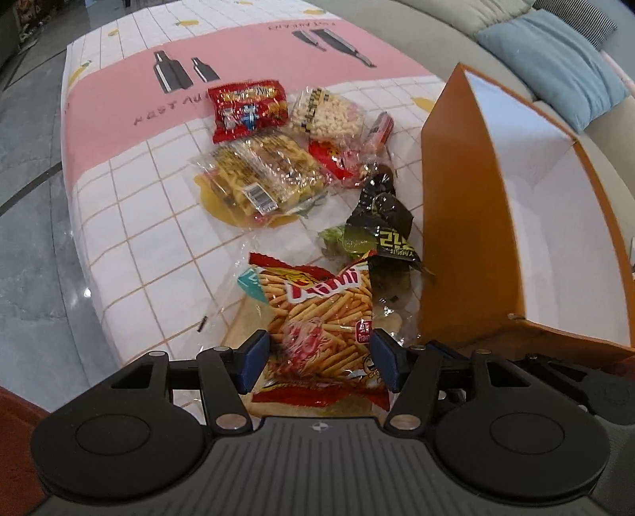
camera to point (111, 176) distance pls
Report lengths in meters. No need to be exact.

0.24

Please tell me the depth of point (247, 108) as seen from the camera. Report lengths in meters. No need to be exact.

0.27

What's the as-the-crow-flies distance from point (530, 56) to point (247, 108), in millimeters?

839

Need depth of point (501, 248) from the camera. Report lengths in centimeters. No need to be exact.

15

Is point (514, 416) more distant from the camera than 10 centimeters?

nope

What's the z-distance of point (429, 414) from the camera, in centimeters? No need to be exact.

6

